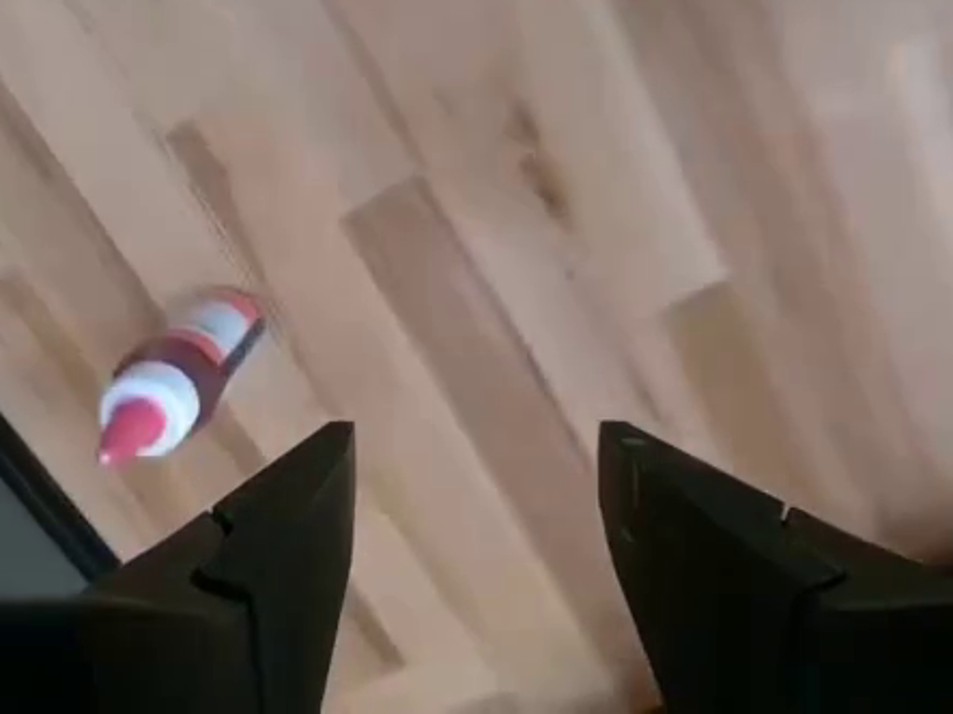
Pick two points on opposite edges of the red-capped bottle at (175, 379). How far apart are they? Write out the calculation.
True size ≈ 3.2 cm
Edge pixels: (147, 343), (207, 419)
Size in pixels = √((207 − 147)² + (419 − 343)²) = 97 px
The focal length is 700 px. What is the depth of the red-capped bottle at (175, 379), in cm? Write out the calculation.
Depth = focal length × true size ÷ size in pixels = 700 × 3.2 ÷ 97 = 23.1 cm
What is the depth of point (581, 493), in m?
0.329
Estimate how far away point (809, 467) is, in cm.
32.3
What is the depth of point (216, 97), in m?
0.276
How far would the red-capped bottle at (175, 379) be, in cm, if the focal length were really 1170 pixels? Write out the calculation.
Depth = focal length × true size ÷ size in pixels = 1170 × 3.2 ÷ 97 = 38.6 cm
